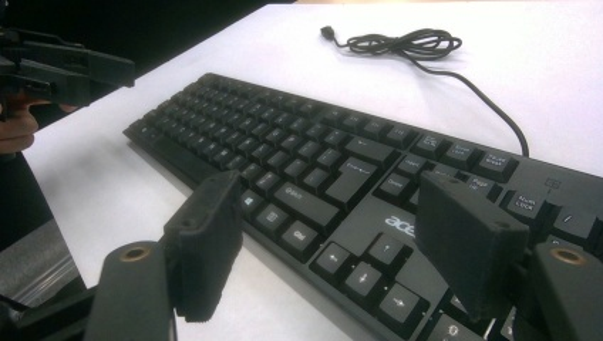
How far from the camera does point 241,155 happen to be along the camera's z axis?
240mm

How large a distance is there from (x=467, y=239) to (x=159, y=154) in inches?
10.82

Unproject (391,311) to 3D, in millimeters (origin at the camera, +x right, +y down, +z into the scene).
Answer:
(39, 60, 131)

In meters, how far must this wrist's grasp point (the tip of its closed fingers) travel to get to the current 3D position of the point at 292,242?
0.067

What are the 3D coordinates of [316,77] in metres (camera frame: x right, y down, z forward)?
(0.018, -0.106, 0.346)

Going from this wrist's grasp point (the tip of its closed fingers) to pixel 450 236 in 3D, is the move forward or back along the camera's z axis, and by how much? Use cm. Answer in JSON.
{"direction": "back", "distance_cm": 3.5}

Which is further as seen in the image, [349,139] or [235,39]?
[235,39]

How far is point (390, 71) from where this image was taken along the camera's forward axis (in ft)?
1.032

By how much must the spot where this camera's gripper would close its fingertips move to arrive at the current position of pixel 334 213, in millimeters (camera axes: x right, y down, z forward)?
(11, 16, 64)

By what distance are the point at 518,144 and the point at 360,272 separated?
14.7cm

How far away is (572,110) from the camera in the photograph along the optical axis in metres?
0.215

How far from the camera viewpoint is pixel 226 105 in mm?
308

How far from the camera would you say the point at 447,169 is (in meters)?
0.177

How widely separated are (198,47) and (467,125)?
47.2 cm

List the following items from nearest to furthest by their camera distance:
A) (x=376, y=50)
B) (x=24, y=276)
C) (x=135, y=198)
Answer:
1. (x=135, y=198)
2. (x=376, y=50)
3. (x=24, y=276)

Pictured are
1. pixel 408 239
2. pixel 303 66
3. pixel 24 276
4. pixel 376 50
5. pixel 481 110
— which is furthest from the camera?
pixel 24 276

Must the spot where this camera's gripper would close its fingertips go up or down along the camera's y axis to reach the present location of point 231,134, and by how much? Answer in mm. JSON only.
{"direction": "up", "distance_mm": 41}

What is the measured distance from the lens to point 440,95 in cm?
26.5

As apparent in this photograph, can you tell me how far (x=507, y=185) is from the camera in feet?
0.524

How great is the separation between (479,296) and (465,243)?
0.037 ft

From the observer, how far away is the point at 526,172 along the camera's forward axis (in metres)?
0.162

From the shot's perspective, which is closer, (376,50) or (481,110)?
(481,110)

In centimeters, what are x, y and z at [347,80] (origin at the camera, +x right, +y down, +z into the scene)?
(5.0, -9.6, 32.5)

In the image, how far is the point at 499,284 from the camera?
6.6cm

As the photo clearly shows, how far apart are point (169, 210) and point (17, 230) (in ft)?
4.485

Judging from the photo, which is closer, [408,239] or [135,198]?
[408,239]

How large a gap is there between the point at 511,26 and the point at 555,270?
0.361 m
